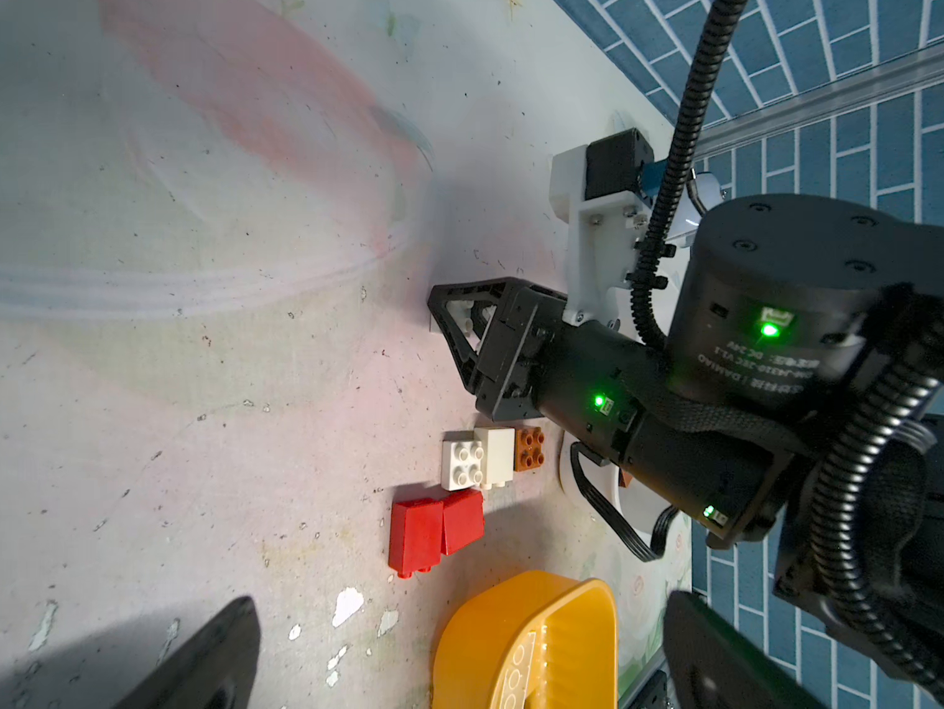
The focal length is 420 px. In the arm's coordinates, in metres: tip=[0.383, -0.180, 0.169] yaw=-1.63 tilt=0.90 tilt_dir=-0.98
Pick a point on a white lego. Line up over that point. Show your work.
White lego: at (461, 453)
Spot straight below the gripper: (225, 489)
Gap right in the picture ≈ 0.148 m
Gap up in the picture ≈ 0.000 m
Picture right, in the arm's axes = (cos(yaw), sin(yaw)) = (cos(-1.63), sin(-1.63)) = (-0.059, -0.998)
Picture up, in the arm's axes = (-sin(yaw), cos(yaw)) = (0.998, -0.059)
Move = gap right × picture right + gap up × picture up = 0.148 × (-0.059, -0.998) + 0.000 × (0.998, -0.059) = (-0.009, -0.148) m
Target = tip + move = (0.383, -0.180) + (-0.009, -0.148) = (0.374, -0.328) m
Length of the move = √((-0.009)² + (-0.148)²) = 0.148 m
Lined up before moving (within 0.02 m)? 0.148 ≥ 0.02, so no
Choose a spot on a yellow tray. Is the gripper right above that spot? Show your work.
Yellow tray: at (560, 660)
Spot straight below the gripper: (225, 489)
Gap right in the picture ≈ 0.270 m
Gap up in the picture ≈ -0.186 m
Picture right, in the arm's axes = (cos(yaw), sin(yaw)) = (cos(-1.63), sin(-1.63)) = (-0.059, -0.998)
Picture up, in the arm's axes = (-sin(yaw), cos(yaw)) = (0.998, -0.059)
Move = gap right × picture right + gap up × picture up = 0.270 × (-0.059, -0.998) + (-0.186) × (0.998, -0.059) = (-0.202, -0.258) m
Target = tip + move = (0.383, -0.180) + (-0.202, -0.258) = (0.181, -0.438) m
Length of the move = √((-0.202)² + (-0.258)²) = 0.328 m
Lined up (within 0.02 m)? 0.328 ≥ 0.02, so no
